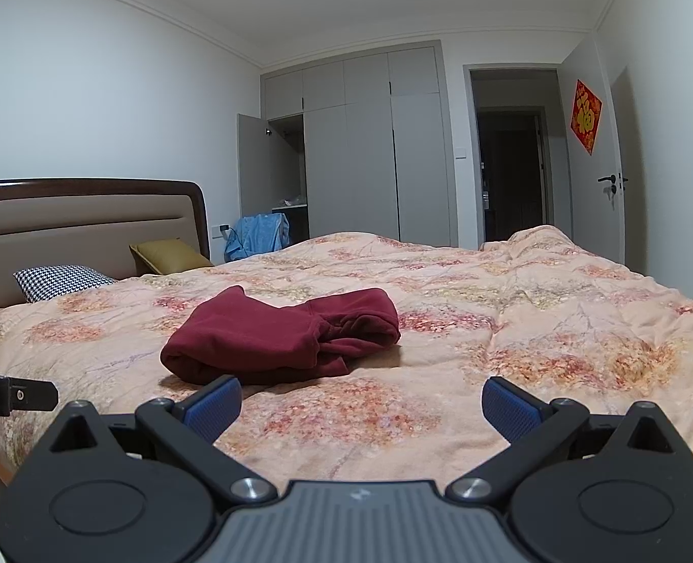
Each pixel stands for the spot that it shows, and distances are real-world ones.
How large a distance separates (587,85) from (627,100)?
0.402 meters

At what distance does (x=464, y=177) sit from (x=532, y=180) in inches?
72.43

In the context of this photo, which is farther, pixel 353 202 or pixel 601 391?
pixel 353 202

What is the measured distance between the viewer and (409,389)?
1.124 feet

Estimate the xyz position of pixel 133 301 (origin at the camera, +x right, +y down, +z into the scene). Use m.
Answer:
(-0.589, 0.052, 0.923)

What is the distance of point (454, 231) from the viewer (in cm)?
309.6

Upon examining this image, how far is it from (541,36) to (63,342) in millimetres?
3733

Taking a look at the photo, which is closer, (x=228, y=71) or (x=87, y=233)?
(x=87, y=233)

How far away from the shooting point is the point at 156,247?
6.523 ft

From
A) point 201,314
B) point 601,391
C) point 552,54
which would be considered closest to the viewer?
point 601,391

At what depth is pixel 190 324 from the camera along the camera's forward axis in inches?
17.25

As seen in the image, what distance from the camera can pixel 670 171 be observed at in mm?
1632

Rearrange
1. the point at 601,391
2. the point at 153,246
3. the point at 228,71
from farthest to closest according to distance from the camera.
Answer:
the point at 228,71, the point at 153,246, the point at 601,391

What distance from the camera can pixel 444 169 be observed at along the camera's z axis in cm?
304.0

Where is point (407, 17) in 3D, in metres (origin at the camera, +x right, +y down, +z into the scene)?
(0.537, -2.455, 2.848)

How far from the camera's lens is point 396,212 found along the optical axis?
10.568ft

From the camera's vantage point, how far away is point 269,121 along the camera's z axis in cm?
356.8

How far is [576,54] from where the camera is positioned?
2079 millimetres

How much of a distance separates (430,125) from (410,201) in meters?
0.701

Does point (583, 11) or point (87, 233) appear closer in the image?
point (87, 233)

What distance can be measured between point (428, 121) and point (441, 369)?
3080mm

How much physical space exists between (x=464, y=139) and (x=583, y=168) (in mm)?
1037

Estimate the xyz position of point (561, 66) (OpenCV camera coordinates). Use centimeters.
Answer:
(179.7, -184.1, 243.3)
